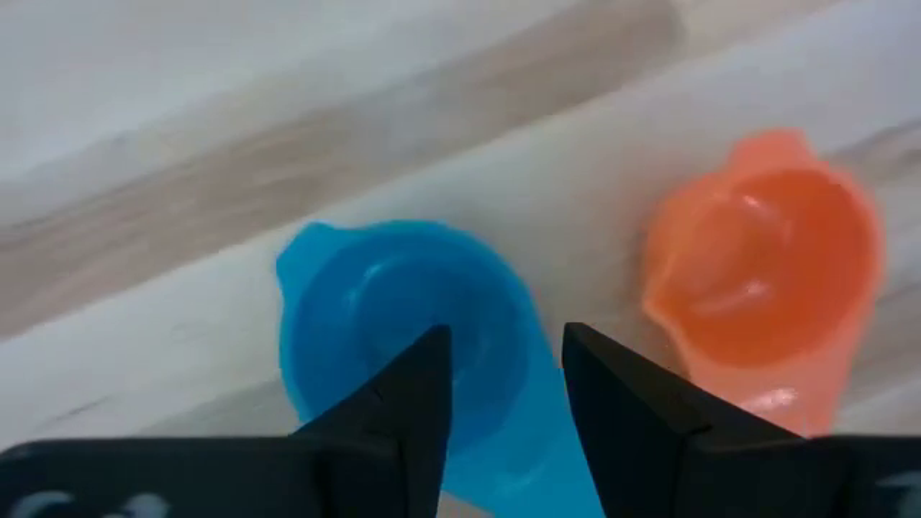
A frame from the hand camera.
1. Where, right or left, would the orange measuring cup at pixel (763,274) be in a top-bottom flipped copy of the picture?
right
2. Explaining to a person looking back at the camera: is the orange measuring cup at pixel (763,274) on their left or right relative to the light blue cup at pixel (384,279)?
left
